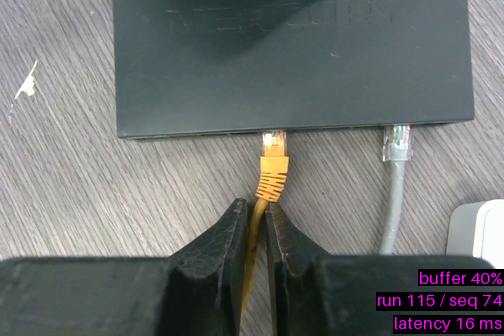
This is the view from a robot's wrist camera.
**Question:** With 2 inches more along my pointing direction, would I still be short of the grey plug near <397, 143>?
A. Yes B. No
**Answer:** B

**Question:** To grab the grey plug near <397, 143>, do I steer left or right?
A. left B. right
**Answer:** B

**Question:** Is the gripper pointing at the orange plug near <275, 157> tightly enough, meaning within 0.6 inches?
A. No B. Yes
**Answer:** A

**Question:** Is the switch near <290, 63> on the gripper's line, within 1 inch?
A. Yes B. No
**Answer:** B

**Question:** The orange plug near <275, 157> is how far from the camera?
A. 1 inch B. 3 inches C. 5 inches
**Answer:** C

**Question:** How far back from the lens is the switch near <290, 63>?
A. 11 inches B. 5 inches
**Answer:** B

